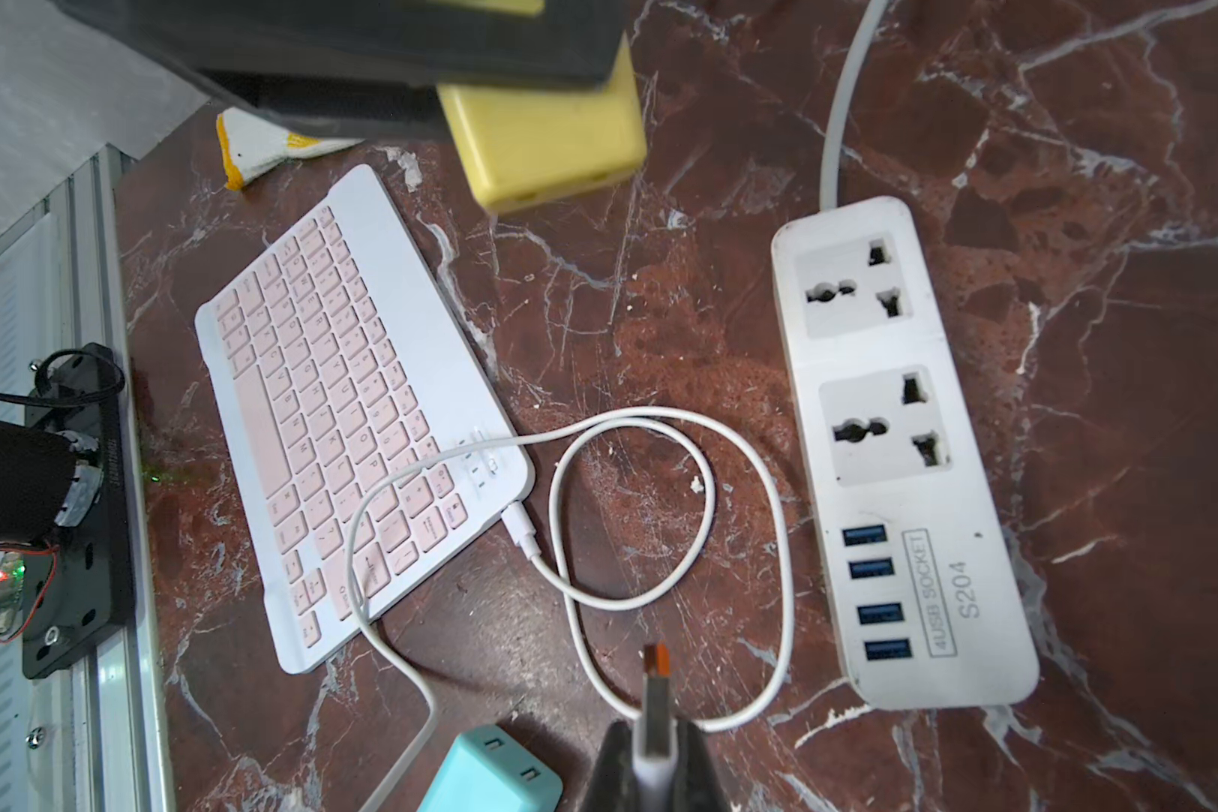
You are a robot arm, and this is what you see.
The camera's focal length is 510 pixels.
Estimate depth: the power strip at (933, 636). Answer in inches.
Roughly 5.7 in.
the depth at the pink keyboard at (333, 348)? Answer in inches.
Roughly 11.2 in.
